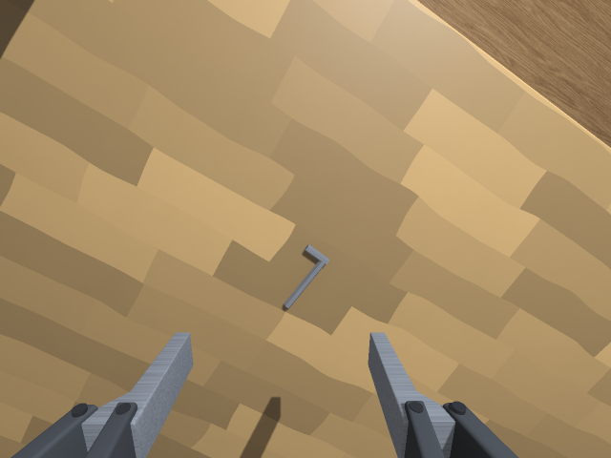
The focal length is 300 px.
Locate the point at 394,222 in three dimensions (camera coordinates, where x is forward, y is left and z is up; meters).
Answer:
(0.245, -0.073, 0.005)

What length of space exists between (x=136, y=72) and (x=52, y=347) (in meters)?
0.246

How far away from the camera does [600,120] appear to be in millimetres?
1087

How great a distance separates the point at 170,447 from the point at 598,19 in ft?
5.301

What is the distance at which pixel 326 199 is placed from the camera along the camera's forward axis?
23.8 centimetres

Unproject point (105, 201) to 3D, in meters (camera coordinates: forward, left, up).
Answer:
(0.233, 0.157, 0.021)

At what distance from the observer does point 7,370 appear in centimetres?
26.9

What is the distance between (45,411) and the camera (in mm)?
281

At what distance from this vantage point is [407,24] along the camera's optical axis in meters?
0.209

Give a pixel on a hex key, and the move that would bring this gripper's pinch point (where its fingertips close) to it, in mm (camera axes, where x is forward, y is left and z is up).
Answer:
(310, 275), offset (94, -17, 24)

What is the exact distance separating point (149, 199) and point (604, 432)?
49.7 cm

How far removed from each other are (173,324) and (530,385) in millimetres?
344

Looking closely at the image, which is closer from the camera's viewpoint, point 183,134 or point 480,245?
point 183,134

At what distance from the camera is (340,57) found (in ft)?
0.698

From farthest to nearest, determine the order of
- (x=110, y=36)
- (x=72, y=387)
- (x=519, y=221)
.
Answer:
(x=72, y=387) → (x=519, y=221) → (x=110, y=36)

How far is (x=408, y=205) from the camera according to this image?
241mm

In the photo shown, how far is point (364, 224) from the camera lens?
0.244m

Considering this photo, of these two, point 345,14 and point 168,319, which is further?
point 168,319
